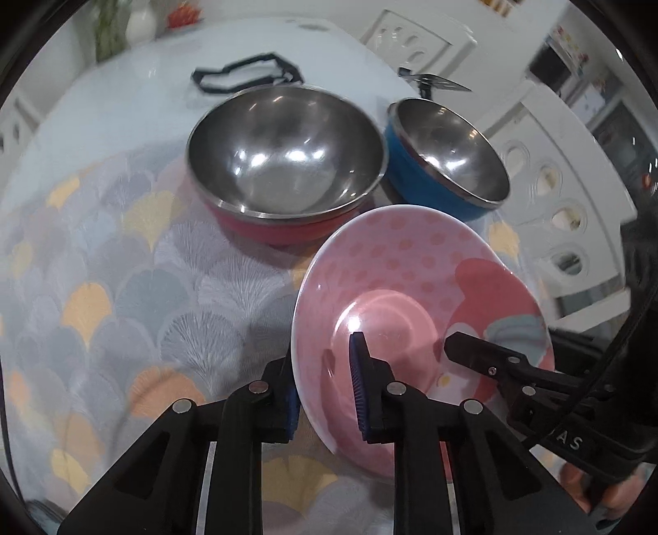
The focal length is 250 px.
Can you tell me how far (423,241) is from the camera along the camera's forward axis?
13.8 centimetres

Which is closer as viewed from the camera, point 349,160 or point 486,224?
point 349,160

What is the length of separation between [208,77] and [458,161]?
34.9 centimetres

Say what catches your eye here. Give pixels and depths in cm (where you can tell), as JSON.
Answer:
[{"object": "red bowl", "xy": [284, 165], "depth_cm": 17.3}, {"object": "blue bowl", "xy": [444, 152], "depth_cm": 19.7}, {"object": "dark spatula-like utensil", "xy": [432, 82], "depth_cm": 24.1}, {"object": "patterned tablecloth", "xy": [103, 268]}, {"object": "pink polka-dot plate", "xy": [411, 280], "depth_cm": 15.9}]

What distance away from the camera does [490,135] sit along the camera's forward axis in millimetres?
307

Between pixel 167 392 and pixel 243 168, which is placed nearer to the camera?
pixel 167 392

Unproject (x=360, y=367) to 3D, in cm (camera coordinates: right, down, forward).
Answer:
(1.3, 3.5, 9.0)

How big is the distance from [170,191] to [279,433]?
0.620 ft

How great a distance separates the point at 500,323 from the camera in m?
0.13

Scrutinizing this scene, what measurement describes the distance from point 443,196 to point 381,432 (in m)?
0.15

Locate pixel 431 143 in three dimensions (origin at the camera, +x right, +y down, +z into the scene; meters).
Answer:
(0.096, -0.119, 0.193)

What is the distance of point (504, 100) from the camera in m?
0.26

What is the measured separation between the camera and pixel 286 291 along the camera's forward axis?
0.16 m

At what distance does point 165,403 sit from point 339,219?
15.3 cm

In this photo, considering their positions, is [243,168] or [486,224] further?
[486,224]

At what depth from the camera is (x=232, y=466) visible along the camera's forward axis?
1.77 inches

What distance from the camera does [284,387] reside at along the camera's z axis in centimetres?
8.0

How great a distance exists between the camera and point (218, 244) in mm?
162
